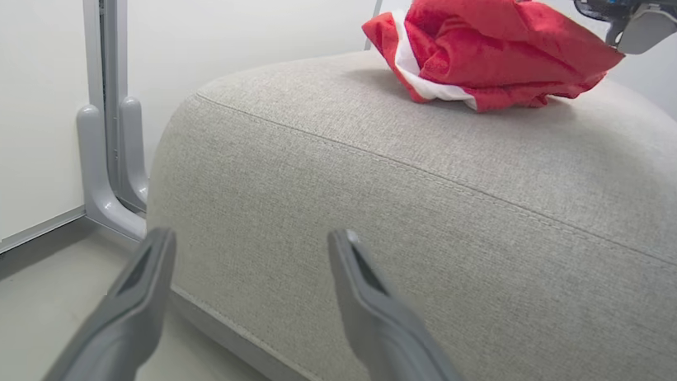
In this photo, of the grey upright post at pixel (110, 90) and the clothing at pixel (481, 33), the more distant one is the grey upright post.
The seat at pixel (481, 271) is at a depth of 283 mm.
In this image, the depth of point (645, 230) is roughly 275 mm.
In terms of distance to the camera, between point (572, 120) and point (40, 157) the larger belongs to point (40, 157).
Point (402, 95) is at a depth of 390 mm.
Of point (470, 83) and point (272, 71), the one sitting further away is point (272, 71).
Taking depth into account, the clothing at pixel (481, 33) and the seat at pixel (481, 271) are 194 mm apart.
